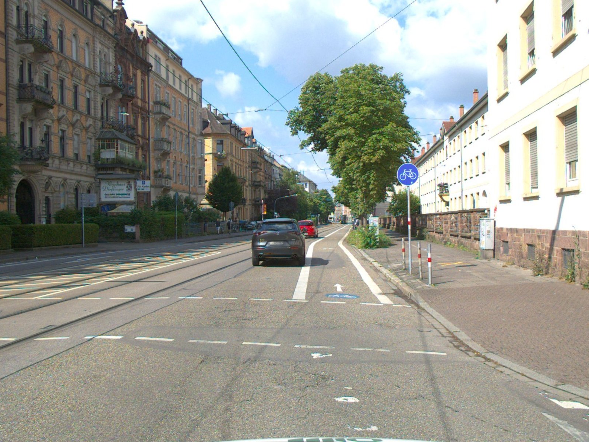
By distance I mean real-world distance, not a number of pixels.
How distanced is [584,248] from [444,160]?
196 ft

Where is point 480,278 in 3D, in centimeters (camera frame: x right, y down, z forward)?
(427, 125, 1355)

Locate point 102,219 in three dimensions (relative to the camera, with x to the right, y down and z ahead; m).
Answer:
(-13.73, -0.11, 42.77)

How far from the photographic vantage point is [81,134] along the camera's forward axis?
154ft

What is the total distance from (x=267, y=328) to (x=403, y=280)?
6880 mm

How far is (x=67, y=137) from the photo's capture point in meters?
45.0

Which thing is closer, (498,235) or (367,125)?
(498,235)

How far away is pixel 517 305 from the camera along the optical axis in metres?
9.97

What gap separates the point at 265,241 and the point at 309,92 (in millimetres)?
31977

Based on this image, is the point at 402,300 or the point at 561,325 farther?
the point at 402,300

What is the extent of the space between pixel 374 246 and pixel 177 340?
2350cm

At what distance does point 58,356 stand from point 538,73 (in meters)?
12.7

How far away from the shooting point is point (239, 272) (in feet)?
56.9

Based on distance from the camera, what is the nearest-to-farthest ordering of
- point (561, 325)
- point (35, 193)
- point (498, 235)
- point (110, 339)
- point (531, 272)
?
point (110, 339)
point (561, 325)
point (531, 272)
point (498, 235)
point (35, 193)

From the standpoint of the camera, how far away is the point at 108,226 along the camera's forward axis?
141 ft

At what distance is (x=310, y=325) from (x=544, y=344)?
3.14 metres

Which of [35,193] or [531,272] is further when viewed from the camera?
[35,193]

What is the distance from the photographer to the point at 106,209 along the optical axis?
142 feet

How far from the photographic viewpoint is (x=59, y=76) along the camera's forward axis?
144 ft

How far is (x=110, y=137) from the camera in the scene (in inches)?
1958

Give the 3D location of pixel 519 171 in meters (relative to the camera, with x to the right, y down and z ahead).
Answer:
(6.29, -1.31, 16.50)

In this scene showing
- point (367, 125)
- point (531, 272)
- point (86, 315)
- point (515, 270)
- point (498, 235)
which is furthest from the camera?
point (367, 125)

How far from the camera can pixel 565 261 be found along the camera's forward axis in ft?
42.6
